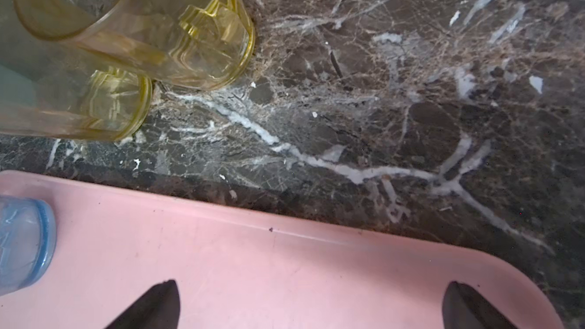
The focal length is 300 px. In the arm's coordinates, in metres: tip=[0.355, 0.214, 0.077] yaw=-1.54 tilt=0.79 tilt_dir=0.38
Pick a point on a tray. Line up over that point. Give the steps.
Tray: at (310, 302)
Going straight down, the gripper lands at: (344, 270)
Offset right in the picture ≈ -0.018 m
Offset up in the picture ≈ -0.015 m
Picture right, in the arm's axes = (cos(yaw), sin(yaw)) = (cos(-1.54), sin(-1.54)) = (0.031, -1.000)
Picture up, in the arm's axes = (-sin(yaw), cos(yaw)) = (1.000, 0.031)
Move = offset right * picture right + offset up * picture up = -0.018 * (0.031, -1.000) + (-0.015) * (1.000, 0.031) = (-0.016, 0.018) m
Goal = tip + move = (0.355, 0.214) + (-0.016, 0.018) = (0.339, 0.232) m
Distance to move = sqrt((-0.016)^2 + 0.018^2) = 0.024 m
Lined up to begin with (within 0.02 m)? 0.024 >= 0.02, so no
